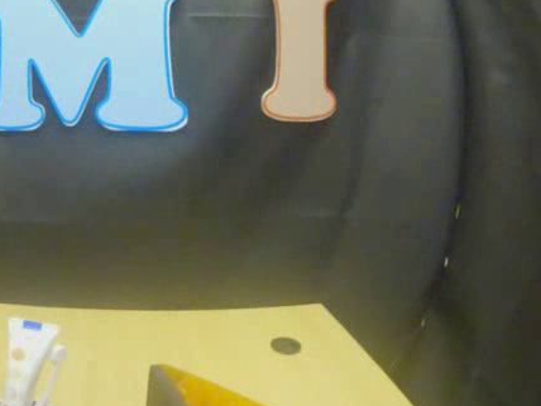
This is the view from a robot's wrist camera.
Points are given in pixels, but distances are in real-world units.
What distance is there between pixel (170, 268) and pixel (109, 85)?
About 38 cm
What distance is there between pixel (250, 326) and pixel (312, 353)?
About 13 cm
What distance is there between pixel (223, 47) and pixel (23, 32)?
About 36 cm
